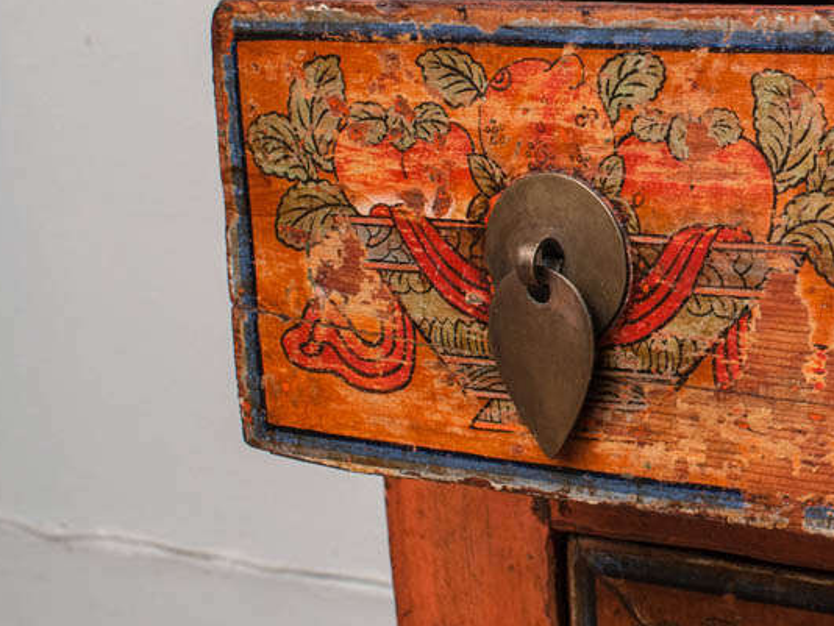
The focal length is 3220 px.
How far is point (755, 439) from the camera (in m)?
1.049
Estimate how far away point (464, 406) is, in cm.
109.6
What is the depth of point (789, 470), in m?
1.045
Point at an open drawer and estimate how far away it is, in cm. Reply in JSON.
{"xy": [748, 205], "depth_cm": 104.1}
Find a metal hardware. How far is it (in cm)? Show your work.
Location: (553, 295)
Edges: (545, 453), (556, 174)
Span in the image = √((556 - 545)² + (453 - 174)²) = 279 px
Real span ≈ 9.3 cm
Distance from the camera = focal length · real span / span in the image = 3220 · 9.3 / 279 = 107.3 cm
